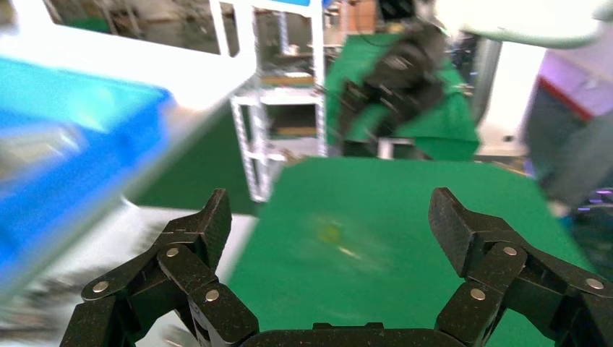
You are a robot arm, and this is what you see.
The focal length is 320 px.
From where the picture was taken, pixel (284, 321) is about 467 millimetres away.
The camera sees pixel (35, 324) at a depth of 572 millimetres.
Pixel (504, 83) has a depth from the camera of 1639 millimetres.
